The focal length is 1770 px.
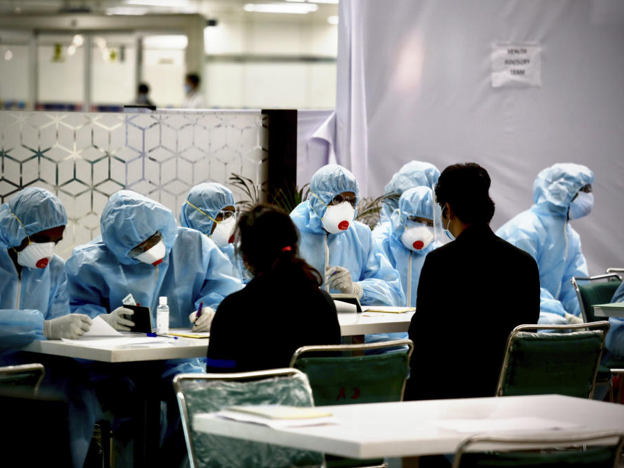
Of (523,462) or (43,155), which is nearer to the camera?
(523,462)

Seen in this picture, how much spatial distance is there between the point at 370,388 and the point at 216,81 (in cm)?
244

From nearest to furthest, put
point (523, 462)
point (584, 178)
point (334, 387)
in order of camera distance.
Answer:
point (523, 462), point (334, 387), point (584, 178)

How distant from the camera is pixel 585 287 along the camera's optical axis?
9928mm

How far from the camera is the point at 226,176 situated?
37.7 feet

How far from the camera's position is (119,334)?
709 cm

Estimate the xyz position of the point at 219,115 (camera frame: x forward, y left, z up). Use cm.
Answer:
(1142, 60, 77)

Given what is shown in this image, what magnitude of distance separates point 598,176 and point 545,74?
98 centimetres

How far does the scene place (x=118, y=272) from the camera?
792cm

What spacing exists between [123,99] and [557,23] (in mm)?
12171

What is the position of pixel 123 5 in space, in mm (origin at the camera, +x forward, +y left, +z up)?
(2897, 308, 374)

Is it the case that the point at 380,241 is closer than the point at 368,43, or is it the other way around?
the point at 380,241

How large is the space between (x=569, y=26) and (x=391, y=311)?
680 cm

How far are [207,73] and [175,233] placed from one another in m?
4.67

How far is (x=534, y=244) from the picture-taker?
12.1 meters

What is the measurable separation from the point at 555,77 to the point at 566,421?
1085 centimetres

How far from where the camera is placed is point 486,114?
48.7 feet

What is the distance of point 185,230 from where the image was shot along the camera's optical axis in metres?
8.38

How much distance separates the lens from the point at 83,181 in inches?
415

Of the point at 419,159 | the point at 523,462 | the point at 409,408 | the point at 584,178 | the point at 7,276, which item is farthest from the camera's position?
the point at 419,159

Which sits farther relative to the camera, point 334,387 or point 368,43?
point 368,43

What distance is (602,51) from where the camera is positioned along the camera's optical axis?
1494cm

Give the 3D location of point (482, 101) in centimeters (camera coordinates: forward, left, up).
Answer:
(1486, -143, 112)
